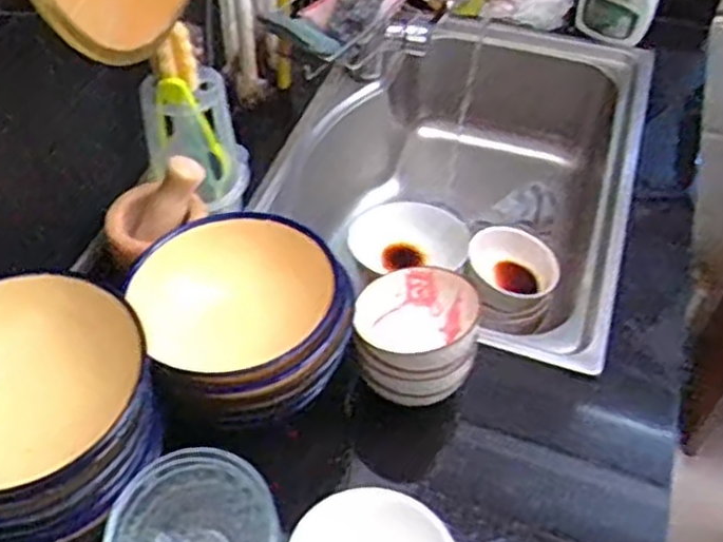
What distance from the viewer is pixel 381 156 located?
4.138 feet

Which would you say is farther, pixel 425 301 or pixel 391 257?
pixel 391 257

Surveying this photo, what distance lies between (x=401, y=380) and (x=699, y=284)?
3.417 feet

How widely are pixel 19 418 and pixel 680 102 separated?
44.85 inches

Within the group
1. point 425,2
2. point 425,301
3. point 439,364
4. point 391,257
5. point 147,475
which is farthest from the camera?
point 425,2

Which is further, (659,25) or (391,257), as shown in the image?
(659,25)

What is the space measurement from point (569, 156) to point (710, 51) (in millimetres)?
274

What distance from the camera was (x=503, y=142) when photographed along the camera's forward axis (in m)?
1.287

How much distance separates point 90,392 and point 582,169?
85.0 cm

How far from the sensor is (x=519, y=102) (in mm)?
1246

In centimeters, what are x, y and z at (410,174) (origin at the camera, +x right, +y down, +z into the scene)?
(7.7, -15.7, 130.2)

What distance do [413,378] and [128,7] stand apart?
392 mm

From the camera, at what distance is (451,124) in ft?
4.253

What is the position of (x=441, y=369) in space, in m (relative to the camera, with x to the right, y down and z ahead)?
(0.068, 0.085, 0.710)

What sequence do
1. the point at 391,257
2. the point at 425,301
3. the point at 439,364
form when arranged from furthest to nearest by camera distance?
the point at 391,257 > the point at 425,301 > the point at 439,364

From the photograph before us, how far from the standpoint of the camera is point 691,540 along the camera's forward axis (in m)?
1.560

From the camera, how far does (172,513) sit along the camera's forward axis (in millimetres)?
607

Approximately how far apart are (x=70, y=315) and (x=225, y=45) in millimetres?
522

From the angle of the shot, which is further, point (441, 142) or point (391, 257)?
point (441, 142)

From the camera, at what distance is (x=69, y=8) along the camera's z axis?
0.419 metres

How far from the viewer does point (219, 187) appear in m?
0.894

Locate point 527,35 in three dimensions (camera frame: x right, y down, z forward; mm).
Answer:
(247, -355, 1208)

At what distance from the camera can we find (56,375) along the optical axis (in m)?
0.619
